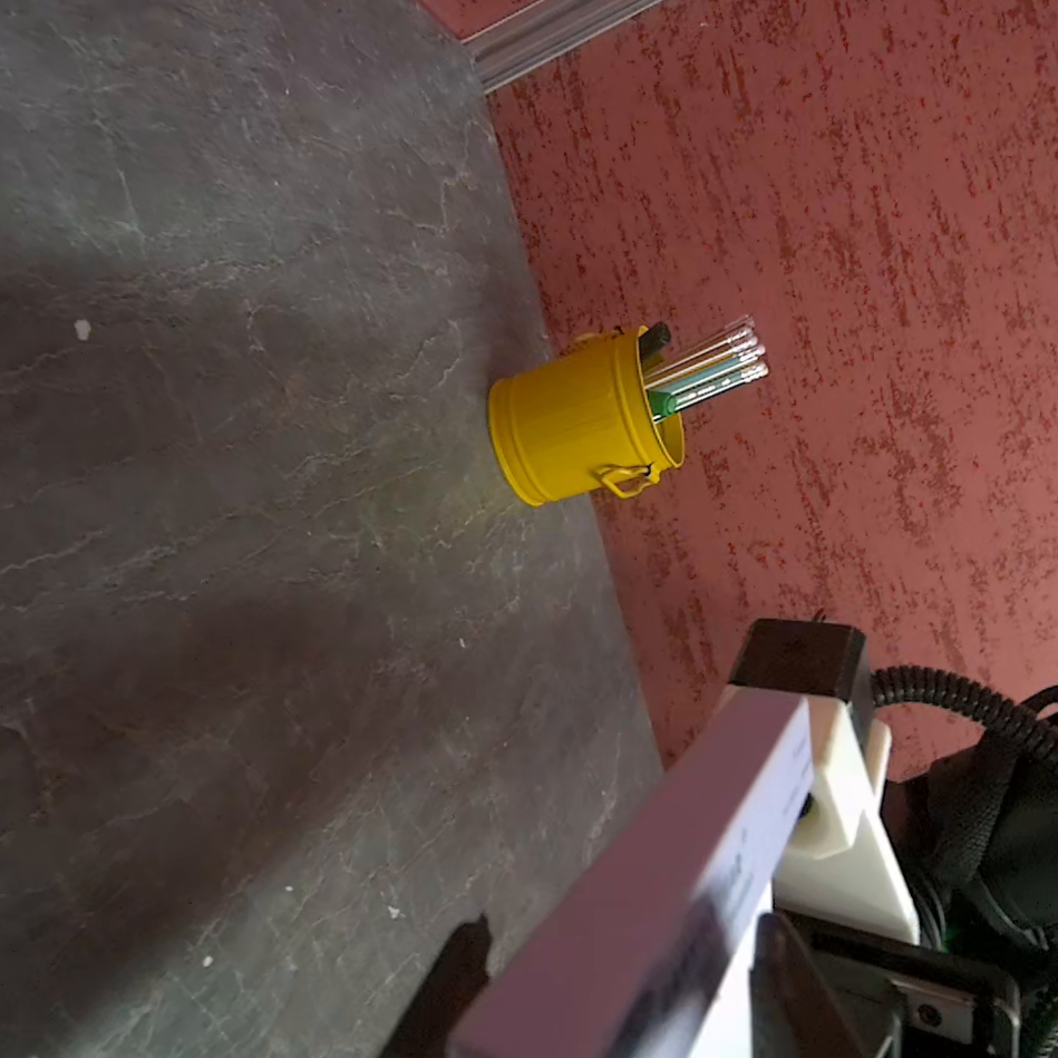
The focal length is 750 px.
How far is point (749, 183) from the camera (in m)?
0.682
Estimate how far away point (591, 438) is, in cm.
50.6
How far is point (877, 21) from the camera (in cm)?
63.7
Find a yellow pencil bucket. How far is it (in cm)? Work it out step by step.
Location: (574, 429)
Edges: (500, 464), (647, 403)
Apparent span = √((647 - 500)² + (464 - 403)²) = 159 px
True span ≈ 11.4 cm
Depth = focal length · true span / apparent span = 750 · 11.4 / 159 = 53.8 cm
